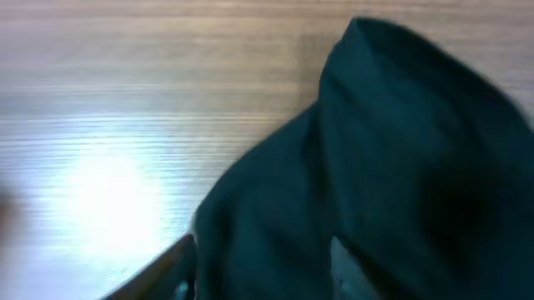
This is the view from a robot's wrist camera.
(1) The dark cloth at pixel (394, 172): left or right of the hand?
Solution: right
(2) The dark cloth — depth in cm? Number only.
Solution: 15.7
